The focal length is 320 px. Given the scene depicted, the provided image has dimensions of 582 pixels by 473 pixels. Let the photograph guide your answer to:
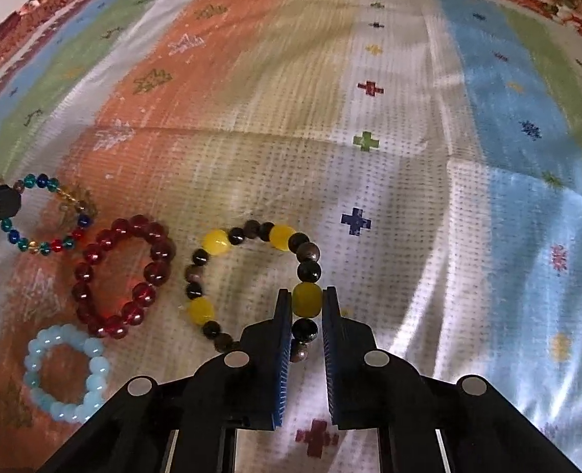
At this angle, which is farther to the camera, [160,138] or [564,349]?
[160,138]

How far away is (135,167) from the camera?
197 mm

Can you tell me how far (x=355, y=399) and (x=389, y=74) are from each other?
238 millimetres

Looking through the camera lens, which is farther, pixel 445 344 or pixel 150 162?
pixel 150 162

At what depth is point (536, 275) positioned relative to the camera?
0.146 metres

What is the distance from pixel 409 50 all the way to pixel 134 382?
0.306m

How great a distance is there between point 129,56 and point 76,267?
0.236 m

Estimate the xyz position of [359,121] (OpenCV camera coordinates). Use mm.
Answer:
(46, -78, 198)

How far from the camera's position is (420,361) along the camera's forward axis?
0.447ft

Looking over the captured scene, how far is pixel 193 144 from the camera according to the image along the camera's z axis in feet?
0.655

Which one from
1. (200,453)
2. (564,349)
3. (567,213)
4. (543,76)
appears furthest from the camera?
(543,76)

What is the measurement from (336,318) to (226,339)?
0.068m

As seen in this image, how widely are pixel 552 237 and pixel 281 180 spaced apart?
0.182m

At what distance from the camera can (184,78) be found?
23.4 centimetres

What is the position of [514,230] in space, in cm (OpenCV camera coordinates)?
(13.6, -0.2, 15.8)

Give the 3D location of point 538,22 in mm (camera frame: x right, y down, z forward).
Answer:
(407, -357, 305)

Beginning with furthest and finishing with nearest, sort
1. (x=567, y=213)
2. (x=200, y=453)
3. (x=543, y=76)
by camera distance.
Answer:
(x=543, y=76) → (x=567, y=213) → (x=200, y=453)

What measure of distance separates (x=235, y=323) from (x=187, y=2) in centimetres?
39.4

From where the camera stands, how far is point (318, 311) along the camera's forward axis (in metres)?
0.115

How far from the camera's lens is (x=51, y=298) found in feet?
0.520

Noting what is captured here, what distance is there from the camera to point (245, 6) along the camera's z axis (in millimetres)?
288

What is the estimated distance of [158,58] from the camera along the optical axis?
10.02 inches

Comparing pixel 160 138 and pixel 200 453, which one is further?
pixel 160 138
